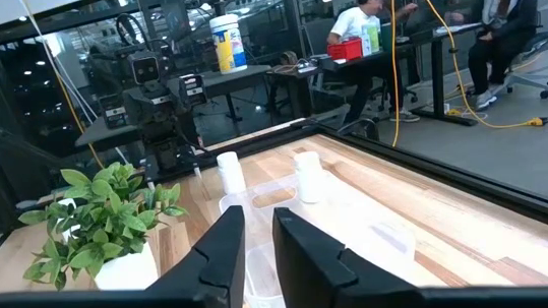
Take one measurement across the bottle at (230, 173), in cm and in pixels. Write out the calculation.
Actual size ≈ 7.5 cm
Endpoints: (224, 154), (237, 192)
Apparent size = √((237 − 224)² + (192 − 154)²) = 40 px
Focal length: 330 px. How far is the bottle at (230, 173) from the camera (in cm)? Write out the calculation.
Depth = focal length × actual size / apparent size = 330 × 7.5 / 40 = 61.9 cm
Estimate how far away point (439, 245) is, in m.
0.348
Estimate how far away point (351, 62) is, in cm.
235.9
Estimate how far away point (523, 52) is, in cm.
288.5
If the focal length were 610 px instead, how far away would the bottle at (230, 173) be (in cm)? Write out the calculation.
Depth = focal length × actual size / apparent size = 610 × 7.5 / 40 = 114.4 cm
